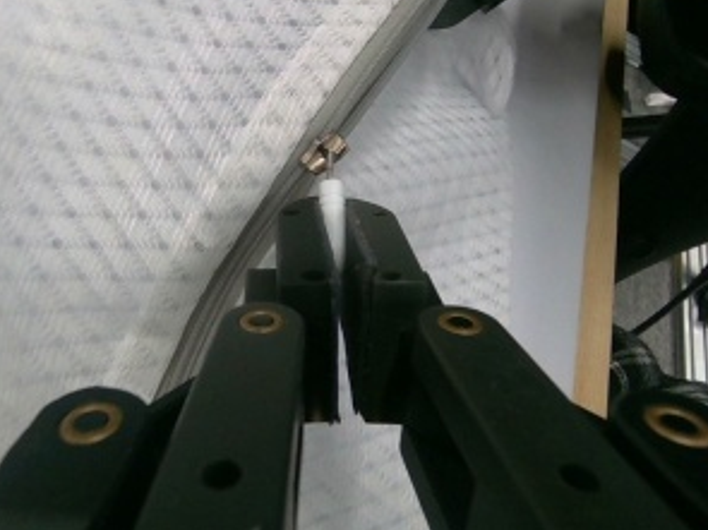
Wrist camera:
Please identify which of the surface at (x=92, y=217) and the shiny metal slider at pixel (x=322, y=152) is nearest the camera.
That would be the surface at (x=92, y=217).
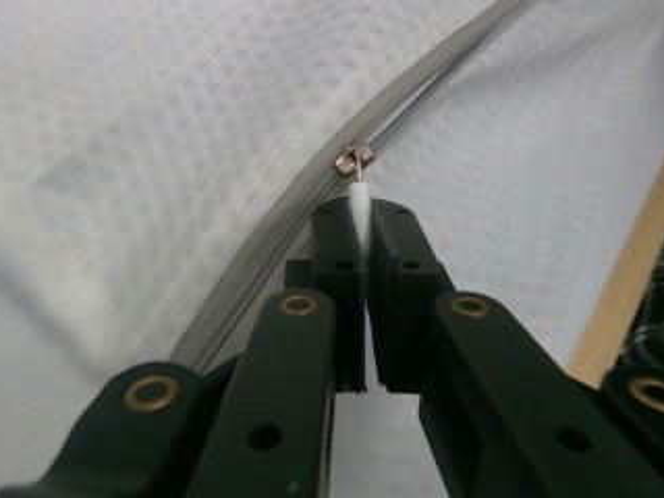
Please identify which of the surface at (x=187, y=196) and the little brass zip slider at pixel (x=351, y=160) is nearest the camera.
That would be the surface at (x=187, y=196).
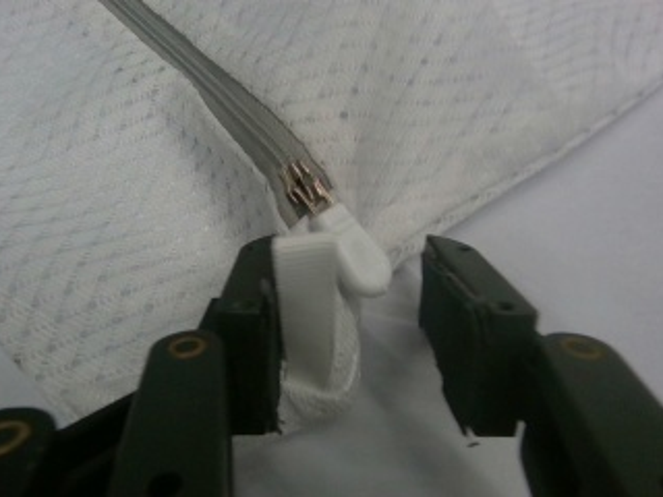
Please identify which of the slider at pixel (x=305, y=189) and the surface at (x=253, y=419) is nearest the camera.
That would be the surface at (x=253, y=419).
